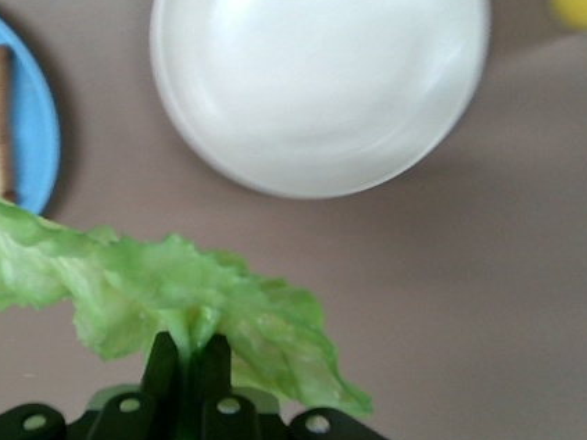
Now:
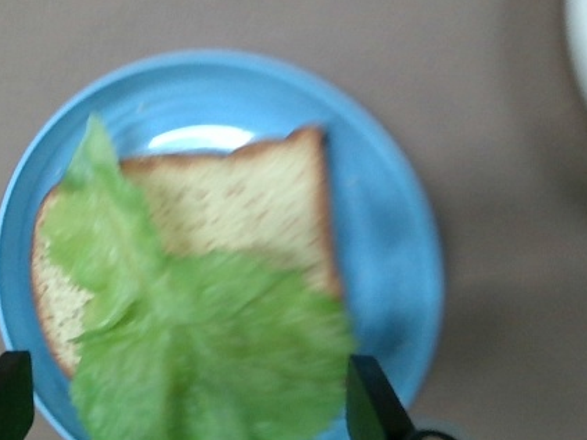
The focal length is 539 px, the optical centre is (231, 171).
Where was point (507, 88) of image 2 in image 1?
[132, 51]
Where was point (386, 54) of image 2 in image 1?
[64, 8]
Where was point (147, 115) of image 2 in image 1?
out of view
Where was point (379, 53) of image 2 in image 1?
[59, 6]
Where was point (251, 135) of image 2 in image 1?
out of view
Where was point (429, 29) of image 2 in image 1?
out of view
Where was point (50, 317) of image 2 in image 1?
out of view
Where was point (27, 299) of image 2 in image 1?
out of view
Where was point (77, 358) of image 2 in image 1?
out of view
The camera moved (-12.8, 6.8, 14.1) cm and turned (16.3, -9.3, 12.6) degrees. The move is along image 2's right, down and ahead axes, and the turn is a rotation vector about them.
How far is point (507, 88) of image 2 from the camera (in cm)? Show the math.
In image 1: (132, 51)
Lens distortion: small
Without the rotation = (132, 51) rotated by (-16.3, 9.3, -12.6) degrees = (215, 220)
Shift in x = 215 − 507 = -292 px
Pixels from centre = 215 − 231 = -16 px
Depth = (focal length × move right − pixels from centre × move ahead) ÷ shift = (539 × (-12.8) − (-16) × 14.1) ÷ (-292) = (-6899.2 − (-225.6)) ÷ (-292) = -6673.6 ÷ (-292) = 22.9 cm
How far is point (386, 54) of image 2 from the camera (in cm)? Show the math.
In image 1: (64, 8)
Lens distortion: small
Without the rotation = (64, 8) rotated by (-16.3, 9.3, -12.6) degrees = (147, 196)
Shift in x = 147 − 386 = -239 px
Pixels from centre = 147 − 231 = -84 px
Depth = (focal length × move right − pixels from centre × move ahead) ÷ shift = (539 × (-12.8) − (-84) × 14.1) ÷ (-239) = (-6899.2 − (-1184.4)) ÷ (-239) = -5714.8 ÷ (-239) = 23.9 cm
